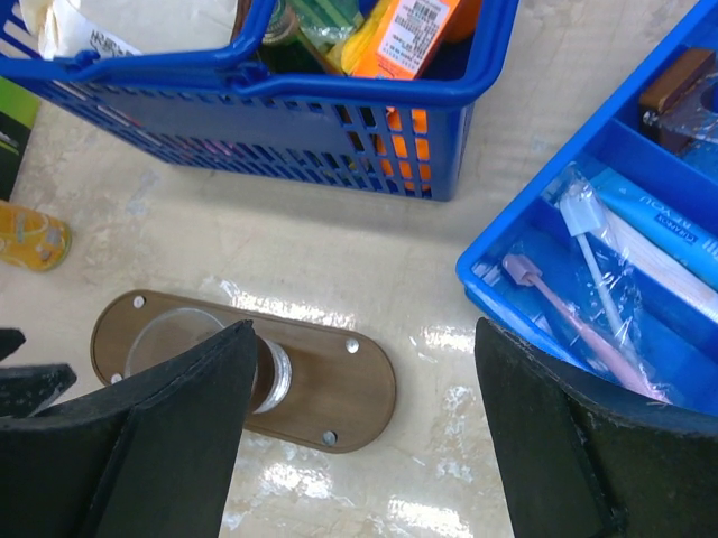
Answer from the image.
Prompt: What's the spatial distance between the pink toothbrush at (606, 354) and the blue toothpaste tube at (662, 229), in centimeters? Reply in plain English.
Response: distance from the pink toothbrush at (606, 354) to the blue toothpaste tube at (662, 229) is roughly 11.2 cm

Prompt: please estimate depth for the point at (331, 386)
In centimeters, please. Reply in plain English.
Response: The estimated depth of the point at (331, 386) from the camera is 36.9 cm.

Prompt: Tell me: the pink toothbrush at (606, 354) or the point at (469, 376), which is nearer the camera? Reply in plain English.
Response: Between the pink toothbrush at (606, 354) and the point at (469, 376), the one that comes first in depth is the pink toothbrush at (606, 354).

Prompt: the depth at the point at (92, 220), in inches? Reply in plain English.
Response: The point at (92, 220) appears at a camera distance of 19.8 in.

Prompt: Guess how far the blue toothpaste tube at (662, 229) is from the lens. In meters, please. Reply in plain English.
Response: The z-distance from the camera to the blue toothpaste tube at (662, 229) is 0.333 m.

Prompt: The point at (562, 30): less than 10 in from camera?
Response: no

